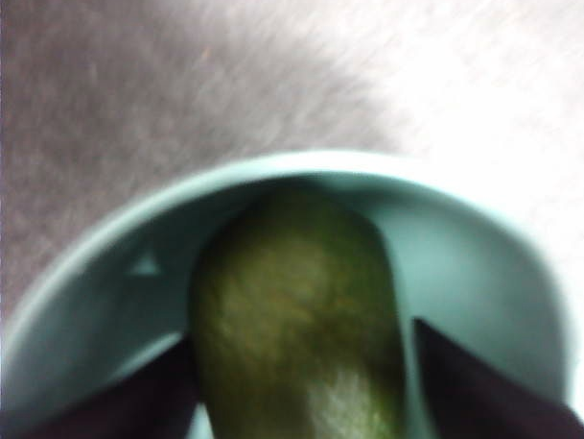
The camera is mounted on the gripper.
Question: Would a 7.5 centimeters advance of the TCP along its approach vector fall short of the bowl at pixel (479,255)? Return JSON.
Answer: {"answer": false}

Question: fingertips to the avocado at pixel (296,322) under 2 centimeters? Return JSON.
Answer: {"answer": false}

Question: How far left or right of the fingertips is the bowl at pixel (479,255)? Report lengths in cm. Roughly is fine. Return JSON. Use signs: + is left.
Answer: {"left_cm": -6}

